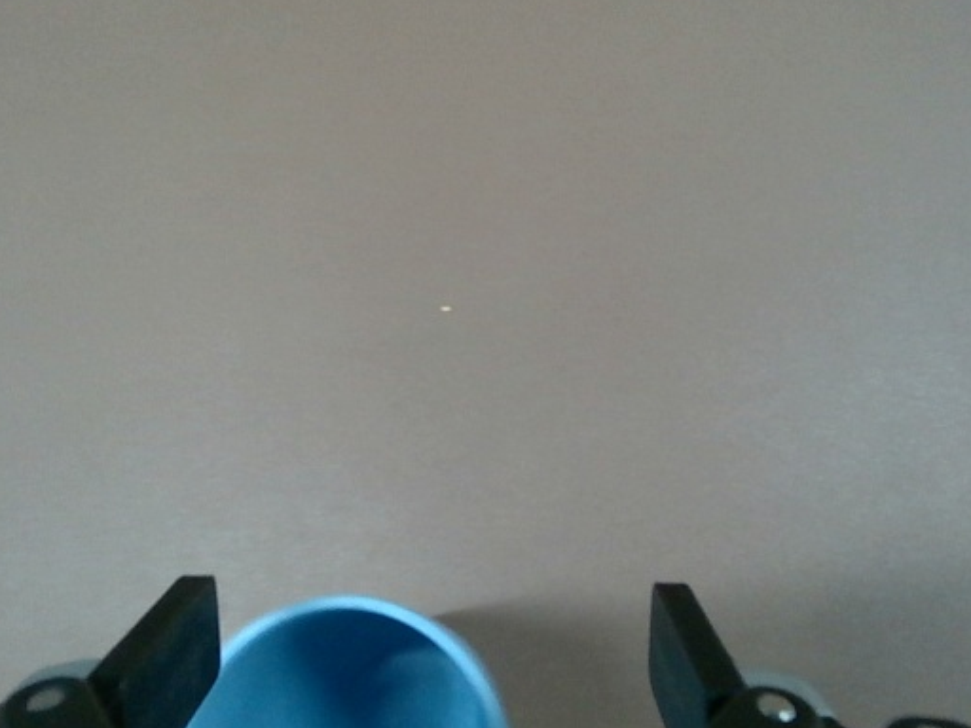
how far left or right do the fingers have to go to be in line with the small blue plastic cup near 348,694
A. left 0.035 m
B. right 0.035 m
A. left 0.035 m
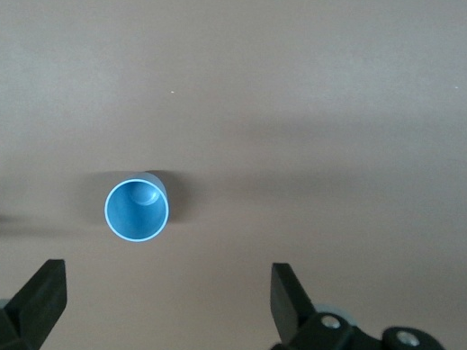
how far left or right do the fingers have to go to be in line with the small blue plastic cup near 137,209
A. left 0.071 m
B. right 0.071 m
A. left 0.071 m
